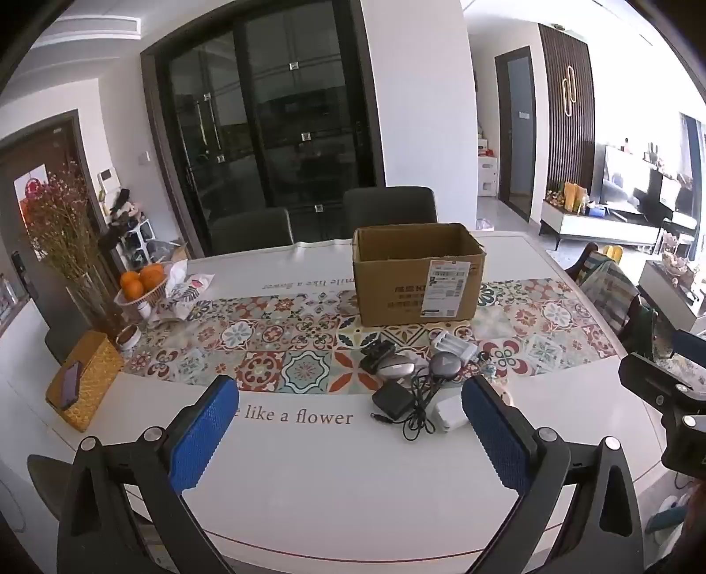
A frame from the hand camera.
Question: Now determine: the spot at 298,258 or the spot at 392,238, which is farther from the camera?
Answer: spot at 298,258

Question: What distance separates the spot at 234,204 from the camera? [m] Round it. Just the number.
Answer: 1.8

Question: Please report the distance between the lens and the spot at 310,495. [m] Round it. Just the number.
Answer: 0.3

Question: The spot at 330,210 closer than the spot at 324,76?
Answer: No

